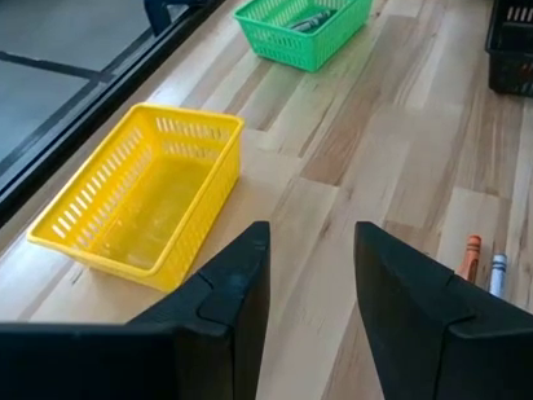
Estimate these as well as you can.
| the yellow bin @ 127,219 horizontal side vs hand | left |
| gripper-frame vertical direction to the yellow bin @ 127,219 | down |
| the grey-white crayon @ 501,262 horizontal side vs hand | right |
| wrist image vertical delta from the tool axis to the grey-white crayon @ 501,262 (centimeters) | down by 10 |
